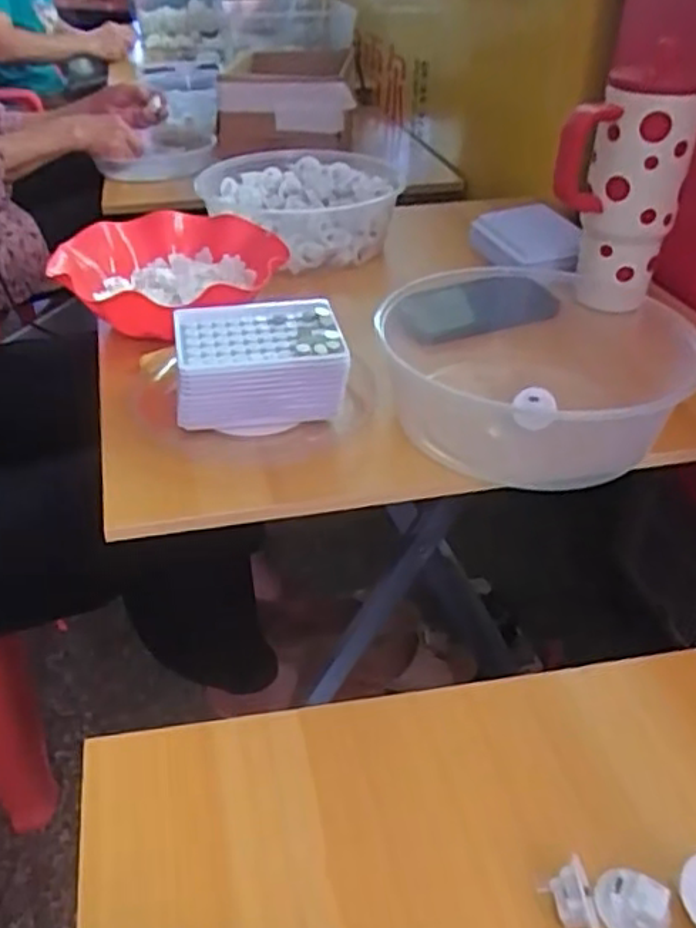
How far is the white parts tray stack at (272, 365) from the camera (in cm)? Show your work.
Edges: (176, 365), (350, 365)
Real span ≈ 13.9 cm
Apparent span = 350 - 176 = 174 px
Focal length ≈ 800 px
Distance = focal length * real span / apparent span = 800 * 13.9 / 174 = 63.9 cm
